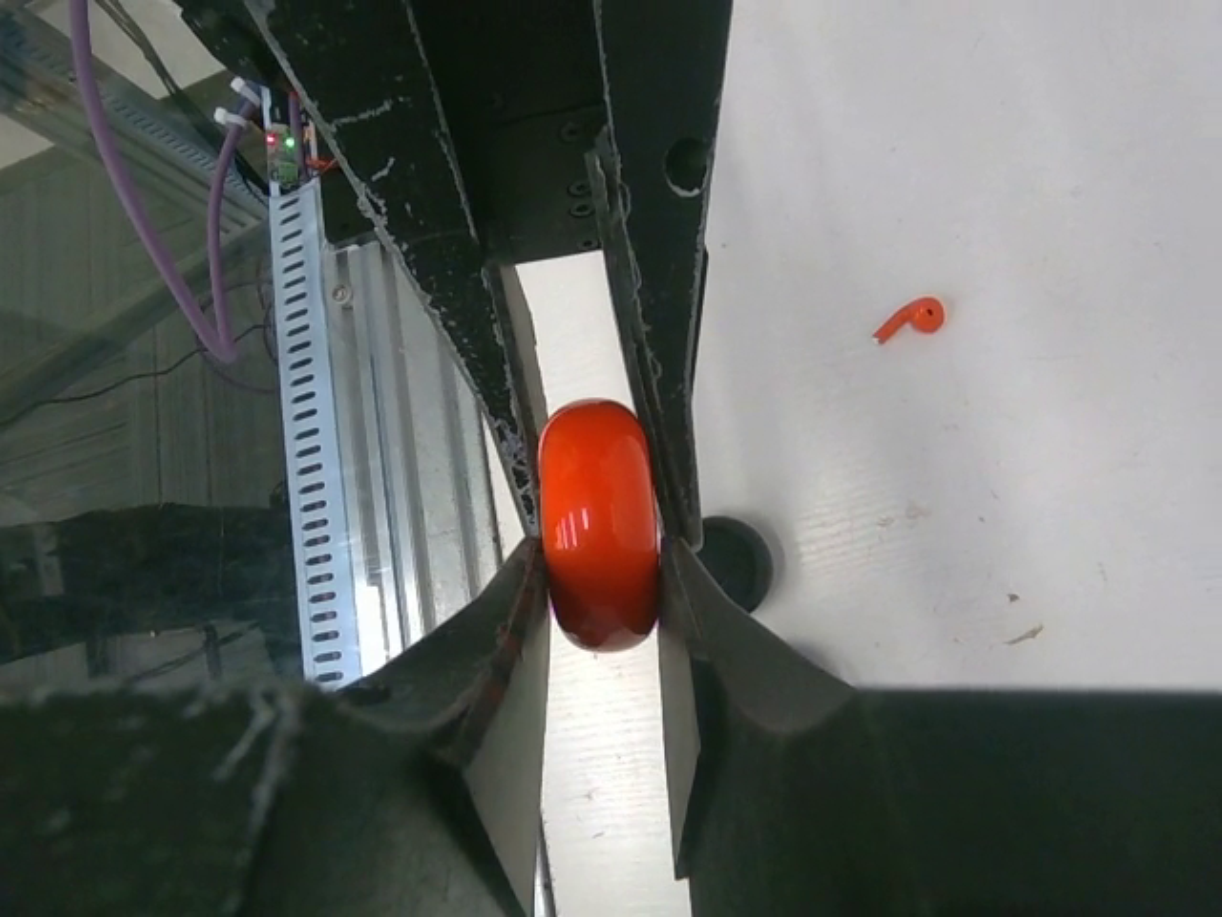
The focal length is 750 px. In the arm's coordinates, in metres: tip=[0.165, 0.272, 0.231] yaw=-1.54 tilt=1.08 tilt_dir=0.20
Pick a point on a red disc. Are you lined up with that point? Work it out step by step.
Red disc: pixel (596, 482)
Going straight down, the gripper lands at: (606, 551)
Offset right in the picture ≈ 0.004 m
Offset up in the picture ≈ 0.011 m
Picture right, in the arm's axes = (cos(yaw), sin(yaw)) = (cos(-1.54), sin(-1.54)) = (0.031, -1.000)
Picture up, in the arm's axes = (-sin(yaw), cos(yaw)) = (1.000, 0.031)
Move = offset right * picture right + offset up * picture up = 0.004 * (0.031, -1.000) + 0.011 * (1.000, 0.031) = (0.011, -0.004) m
Goal = tip + move = (0.165, 0.272) + (0.011, -0.004) = (0.176, 0.268) m
Distance to move = sqrt(0.011^2 + (-0.004)^2) = 0.012 m
Lined up (within 0.02 m)? 0.012 < 0.02, so yes
